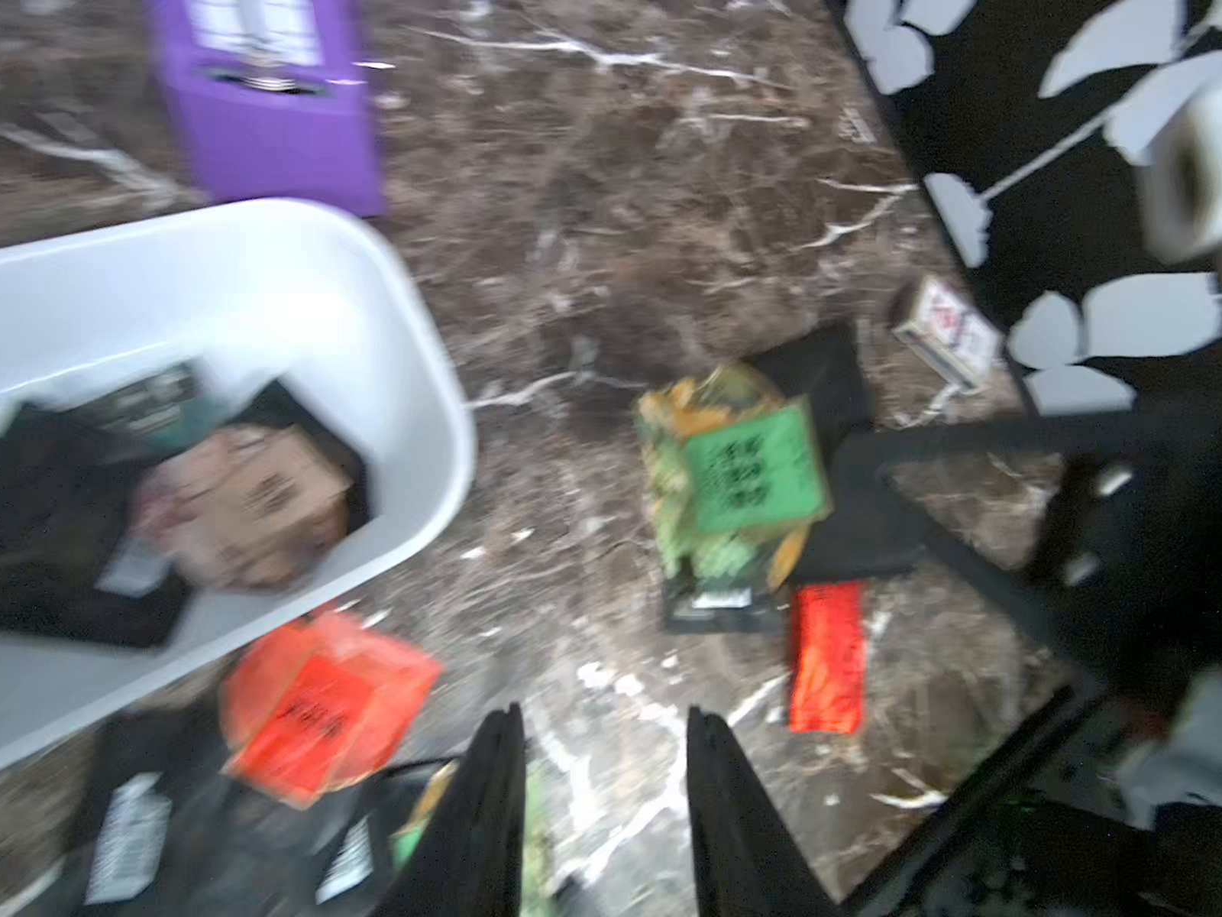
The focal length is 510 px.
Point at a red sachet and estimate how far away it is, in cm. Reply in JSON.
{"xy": [326, 715], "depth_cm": 23.7}
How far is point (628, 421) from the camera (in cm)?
33.6
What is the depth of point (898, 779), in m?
0.337
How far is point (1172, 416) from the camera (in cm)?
10.5
